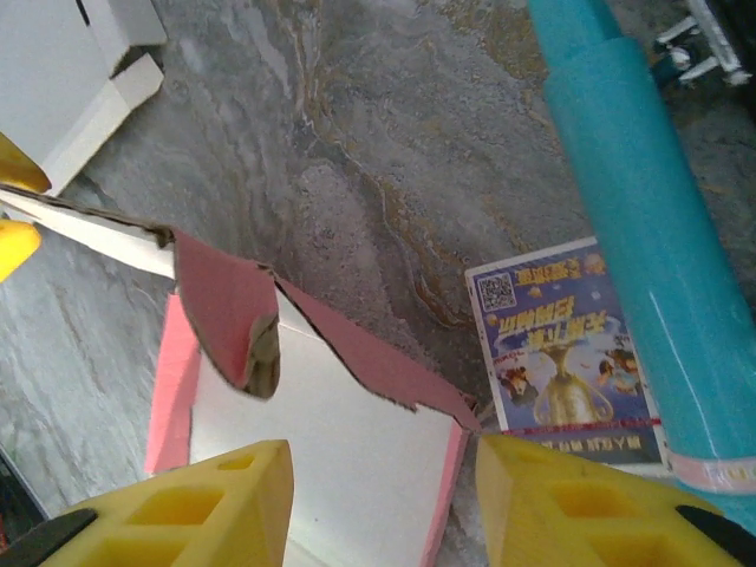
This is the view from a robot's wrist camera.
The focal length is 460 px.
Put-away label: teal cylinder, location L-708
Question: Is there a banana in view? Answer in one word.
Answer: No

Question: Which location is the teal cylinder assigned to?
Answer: Location L-708

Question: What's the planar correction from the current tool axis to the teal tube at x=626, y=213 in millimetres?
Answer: 76 right, 31 up

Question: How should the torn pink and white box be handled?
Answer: Grip it gently by a sturdy part so the cardboard doesn't bend or tear further.

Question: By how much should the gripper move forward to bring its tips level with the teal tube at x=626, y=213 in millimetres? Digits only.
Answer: 69

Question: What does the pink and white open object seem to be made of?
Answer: It seems to be made of cardboard.

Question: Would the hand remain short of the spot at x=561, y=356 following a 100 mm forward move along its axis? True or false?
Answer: False.

